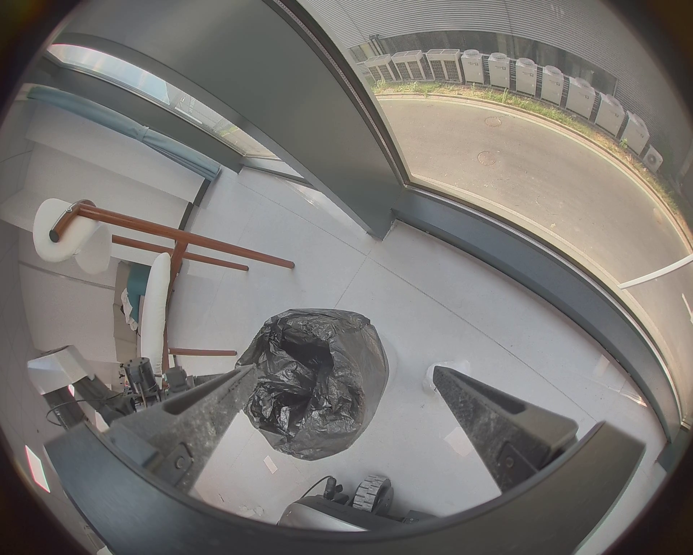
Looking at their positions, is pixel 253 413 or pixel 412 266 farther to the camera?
pixel 412 266

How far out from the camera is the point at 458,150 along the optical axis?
24.5cm

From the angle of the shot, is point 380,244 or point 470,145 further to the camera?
point 380,244

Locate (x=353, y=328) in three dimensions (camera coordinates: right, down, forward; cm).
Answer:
(1.3, 7.3, 26.1)

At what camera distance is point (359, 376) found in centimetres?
21.5

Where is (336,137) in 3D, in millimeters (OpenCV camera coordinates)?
(-12, -217, 250)

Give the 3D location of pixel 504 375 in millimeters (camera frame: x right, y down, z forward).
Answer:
(324, 198, 280)

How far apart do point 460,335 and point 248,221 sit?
3.361 feet

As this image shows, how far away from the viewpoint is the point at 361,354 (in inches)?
9.52

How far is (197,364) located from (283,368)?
1.270 meters

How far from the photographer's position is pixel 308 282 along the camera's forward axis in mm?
591

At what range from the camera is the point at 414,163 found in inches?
14.00

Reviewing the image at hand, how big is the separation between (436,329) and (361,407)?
25.2 centimetres

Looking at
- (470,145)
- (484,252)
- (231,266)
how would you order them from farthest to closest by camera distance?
(231,266) → (484,252) → (470,145)

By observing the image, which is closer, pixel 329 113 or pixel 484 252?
pixel 329 113

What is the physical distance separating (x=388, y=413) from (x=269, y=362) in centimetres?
31.6

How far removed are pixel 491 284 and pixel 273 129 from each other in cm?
46.4

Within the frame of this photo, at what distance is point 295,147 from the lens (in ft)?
0.729

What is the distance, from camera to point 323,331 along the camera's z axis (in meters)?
0.248

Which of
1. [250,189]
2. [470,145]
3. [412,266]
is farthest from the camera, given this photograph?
[250,189]

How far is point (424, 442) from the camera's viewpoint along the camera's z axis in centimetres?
32.9

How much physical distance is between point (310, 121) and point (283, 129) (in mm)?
42

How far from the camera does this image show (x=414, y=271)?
0.425m
